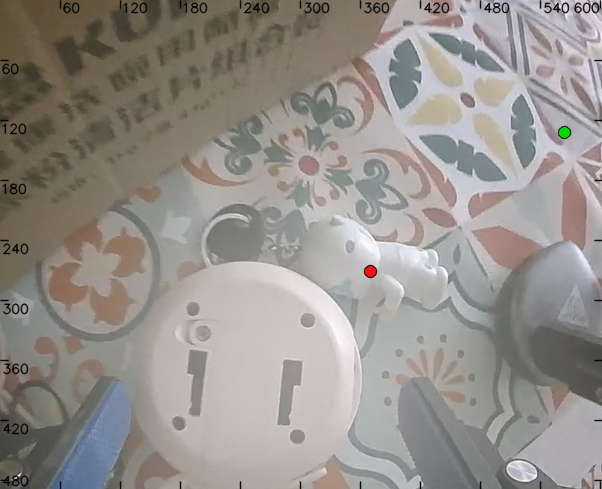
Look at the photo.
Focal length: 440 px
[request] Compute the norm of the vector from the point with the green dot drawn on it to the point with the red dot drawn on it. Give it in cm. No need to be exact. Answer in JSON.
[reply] {"result_cm": 16}
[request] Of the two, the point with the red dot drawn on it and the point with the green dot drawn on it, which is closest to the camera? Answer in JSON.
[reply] {"result": "point with the red dot drawn on it"}
